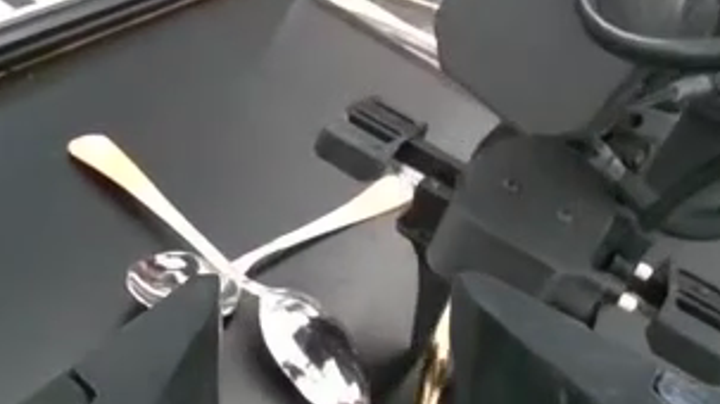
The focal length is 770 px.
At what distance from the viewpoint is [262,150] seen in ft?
1.46

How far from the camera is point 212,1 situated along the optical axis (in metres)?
0.55

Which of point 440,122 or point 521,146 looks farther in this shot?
point 440,122

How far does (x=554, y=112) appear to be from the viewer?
0.22m

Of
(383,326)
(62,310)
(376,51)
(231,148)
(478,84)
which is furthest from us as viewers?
(376,51)

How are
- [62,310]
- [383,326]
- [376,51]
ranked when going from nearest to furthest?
1. [62,310]
2. [383,326]
3. [376,51]

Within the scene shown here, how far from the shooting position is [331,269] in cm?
39.8

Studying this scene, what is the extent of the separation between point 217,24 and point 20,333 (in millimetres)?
286

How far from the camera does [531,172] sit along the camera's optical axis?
276mm

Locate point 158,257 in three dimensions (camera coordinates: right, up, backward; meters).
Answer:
(-0.089, -0.024, -0.329)

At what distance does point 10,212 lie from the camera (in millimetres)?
347

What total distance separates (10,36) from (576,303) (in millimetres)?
335

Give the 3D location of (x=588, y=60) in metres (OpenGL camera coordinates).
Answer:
(0.060, 0.038, -0.213)

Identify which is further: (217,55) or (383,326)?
(217,55)

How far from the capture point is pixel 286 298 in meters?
0.35

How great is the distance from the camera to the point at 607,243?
277mm

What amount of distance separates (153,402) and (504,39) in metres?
0.18

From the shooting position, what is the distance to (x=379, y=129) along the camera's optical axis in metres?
0.33

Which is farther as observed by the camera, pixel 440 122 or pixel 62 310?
pixel 440 122

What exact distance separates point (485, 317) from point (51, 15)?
1.389 feet

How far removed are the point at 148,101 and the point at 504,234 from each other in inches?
10.05

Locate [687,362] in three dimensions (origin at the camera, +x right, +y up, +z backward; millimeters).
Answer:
(120, -59, -301)

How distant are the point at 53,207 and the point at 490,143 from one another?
0.689 feet
